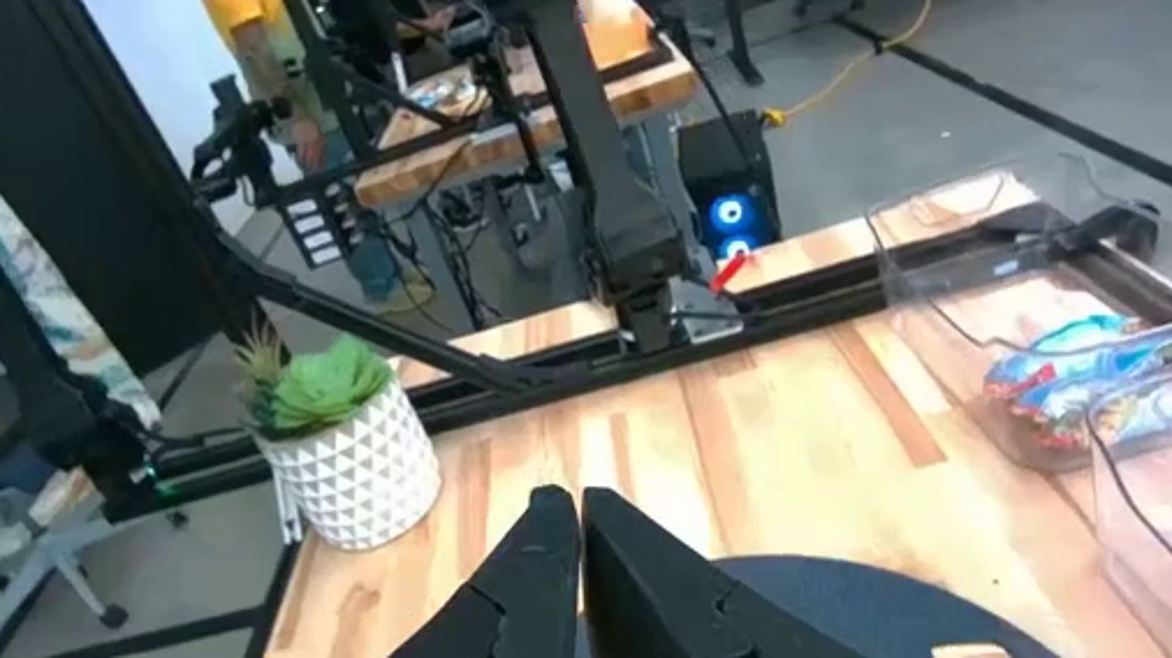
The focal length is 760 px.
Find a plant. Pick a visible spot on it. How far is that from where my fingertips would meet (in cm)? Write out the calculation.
Where the fingertips would meet: pixel (591, 524), depth ≈ 10.9 cm
Plant: pixel (304, 395), depth ≈ 60.5 cm
Ahead = object depth − fingertip depth = 60.5 − 10.9 = 49.6 cm
Right of the fingertips ≈ -18.2 cm
Down from the fingertips ≈ -1.9 cm
Straight-line distance = √(ahead² + right² + down²) = √(49.6² + (-18.2)² + (-1.9)²) = 52.9 cm
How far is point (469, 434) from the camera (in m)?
0.757
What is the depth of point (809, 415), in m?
0.611
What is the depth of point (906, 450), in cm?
54.6
